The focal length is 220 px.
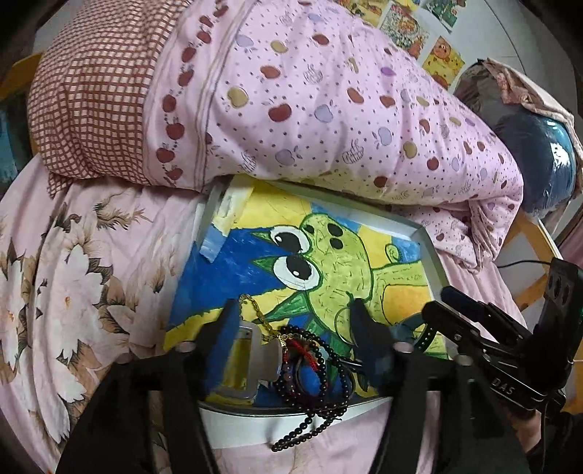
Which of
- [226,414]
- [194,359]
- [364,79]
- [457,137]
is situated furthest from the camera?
[457,137]

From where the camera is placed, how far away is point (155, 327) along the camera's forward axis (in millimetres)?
152

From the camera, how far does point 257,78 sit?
159 mm

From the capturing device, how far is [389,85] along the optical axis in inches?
7.50

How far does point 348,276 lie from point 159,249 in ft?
0.720

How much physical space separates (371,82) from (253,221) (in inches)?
8.42

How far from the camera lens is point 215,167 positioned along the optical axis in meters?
0.200

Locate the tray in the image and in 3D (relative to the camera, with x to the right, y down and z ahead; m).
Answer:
[432,251], at (0.240, 0.010, 0.331)

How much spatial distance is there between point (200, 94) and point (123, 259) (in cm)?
17.4

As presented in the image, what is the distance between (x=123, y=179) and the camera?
229 mm

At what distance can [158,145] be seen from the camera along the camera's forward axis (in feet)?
0.533

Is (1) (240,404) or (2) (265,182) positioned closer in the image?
(1) (240,404)

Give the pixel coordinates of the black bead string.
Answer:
(310, 408)

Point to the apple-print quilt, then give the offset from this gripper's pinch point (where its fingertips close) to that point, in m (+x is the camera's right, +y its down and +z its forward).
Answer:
(310, 109), offset (0.016, -0.158, 0.044)

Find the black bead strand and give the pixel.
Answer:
(321, 368)

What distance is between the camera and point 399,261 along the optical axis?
32.6 centimetres

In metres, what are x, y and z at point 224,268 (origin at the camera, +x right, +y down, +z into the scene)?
(-0.068, 0.023, 0.217)

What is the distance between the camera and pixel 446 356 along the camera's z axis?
9.31 inches

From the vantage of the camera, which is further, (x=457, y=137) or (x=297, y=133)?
(x=457, y=137)

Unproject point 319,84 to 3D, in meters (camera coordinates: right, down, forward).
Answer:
(0.026, -0.154, 0.172)

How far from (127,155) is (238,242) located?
6.24 inches
